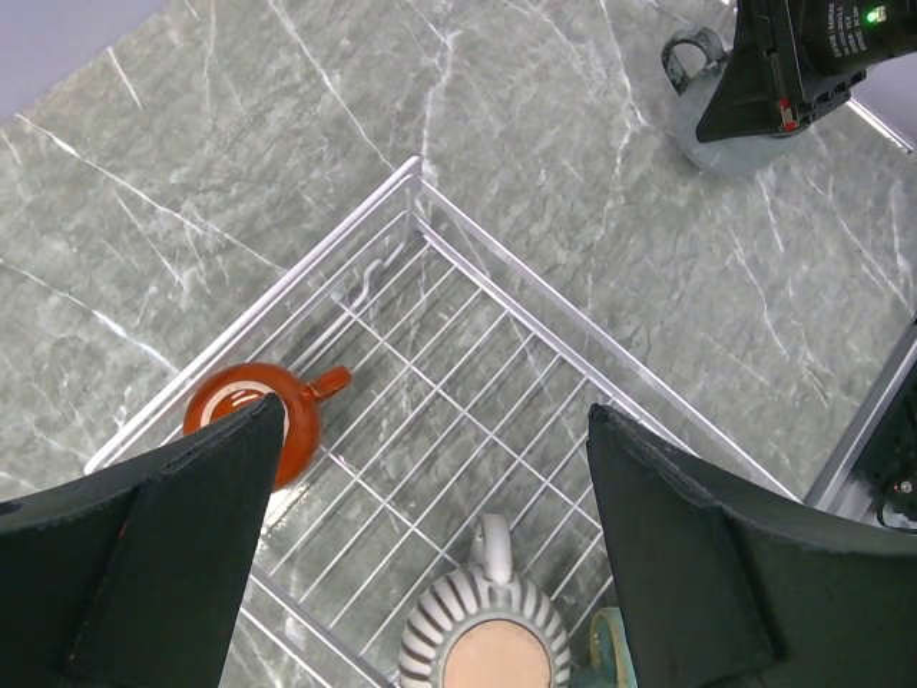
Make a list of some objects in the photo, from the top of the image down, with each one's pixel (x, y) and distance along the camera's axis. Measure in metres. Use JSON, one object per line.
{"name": "white wire rack", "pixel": [476, 383], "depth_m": 0.458}
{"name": "orange mug", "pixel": [228, 390], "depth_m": 0.330}

